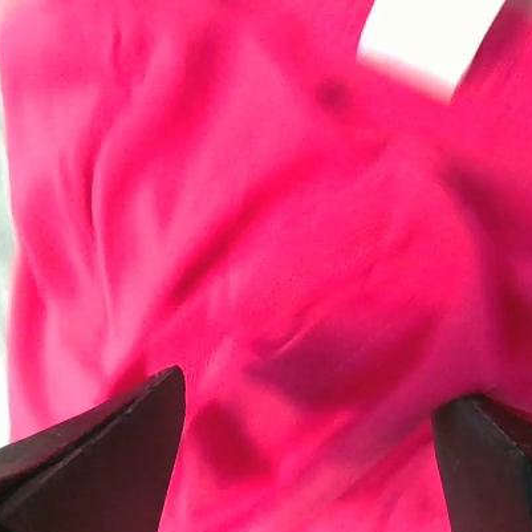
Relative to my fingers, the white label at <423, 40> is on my right.
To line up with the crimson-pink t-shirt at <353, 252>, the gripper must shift right.
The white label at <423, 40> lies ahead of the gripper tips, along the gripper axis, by 4 cm.
